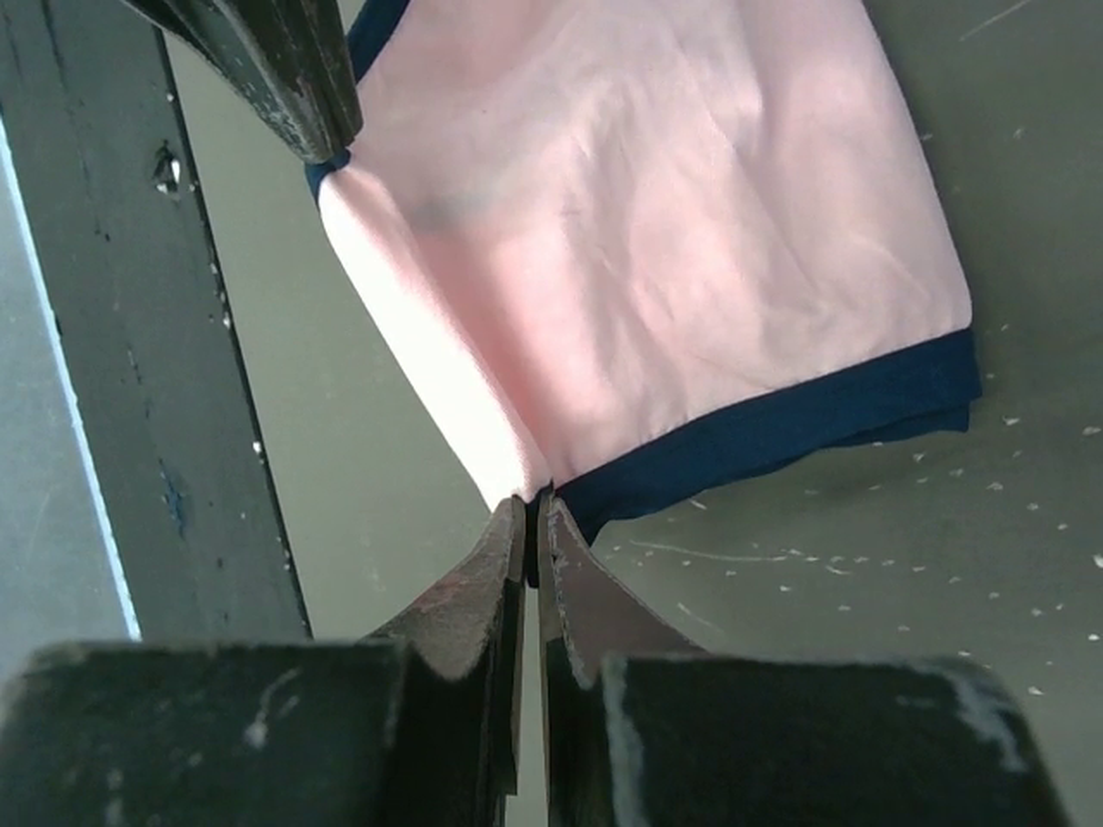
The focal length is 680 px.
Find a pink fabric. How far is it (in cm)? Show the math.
Location: (617, 219)
Edge pixels: (359, 291), (895, 83)
Span in the image = sqrt((895 - 359)^2 + (291 - 83)^2) = 575 px
Actual span ≈ 13.0 cm
Depth = focal length * actual span / span in the image = 680 * 13.0 / 575 = 15.4 cm
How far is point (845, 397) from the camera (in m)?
0.155
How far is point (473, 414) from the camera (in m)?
0.148
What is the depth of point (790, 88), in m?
0.156
